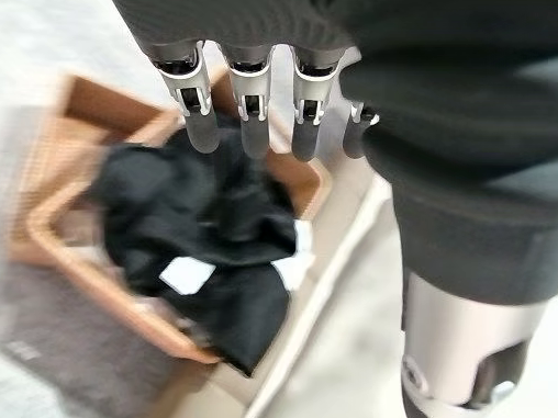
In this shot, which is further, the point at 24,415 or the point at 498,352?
the point at 24,415

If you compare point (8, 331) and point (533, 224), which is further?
point (8, 331)

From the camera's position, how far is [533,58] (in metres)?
0.047

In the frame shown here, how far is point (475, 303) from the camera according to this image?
0.072 meters

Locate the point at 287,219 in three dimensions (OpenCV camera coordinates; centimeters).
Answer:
(1.1, 1.5, 44.5)

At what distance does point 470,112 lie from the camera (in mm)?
52

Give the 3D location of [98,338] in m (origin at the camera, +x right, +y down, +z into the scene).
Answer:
(-0.289, 0.208, 0.540)

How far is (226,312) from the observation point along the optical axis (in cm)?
40.5

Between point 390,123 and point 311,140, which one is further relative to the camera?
point 311,140

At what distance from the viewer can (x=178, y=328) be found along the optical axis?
0.431 m

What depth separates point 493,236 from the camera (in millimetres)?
65

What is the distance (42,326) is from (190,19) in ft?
1.973

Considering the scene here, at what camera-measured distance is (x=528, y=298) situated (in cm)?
6.8

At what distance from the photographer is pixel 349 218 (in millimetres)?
587

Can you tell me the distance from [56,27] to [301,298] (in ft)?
2.318

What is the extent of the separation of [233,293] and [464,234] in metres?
0.370

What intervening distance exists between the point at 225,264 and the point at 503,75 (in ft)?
1.291

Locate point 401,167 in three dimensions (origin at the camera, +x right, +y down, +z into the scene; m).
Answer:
(0.024, -0.008, 0.068)

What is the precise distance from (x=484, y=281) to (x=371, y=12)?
0.055 metres

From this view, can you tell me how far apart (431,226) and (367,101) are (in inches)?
1.12

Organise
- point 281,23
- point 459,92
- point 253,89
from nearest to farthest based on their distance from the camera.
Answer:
point 459,92
point 281,23
point 253,89

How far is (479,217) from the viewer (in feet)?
0.201

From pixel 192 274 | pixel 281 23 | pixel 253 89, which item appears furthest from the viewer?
pixel 192 274
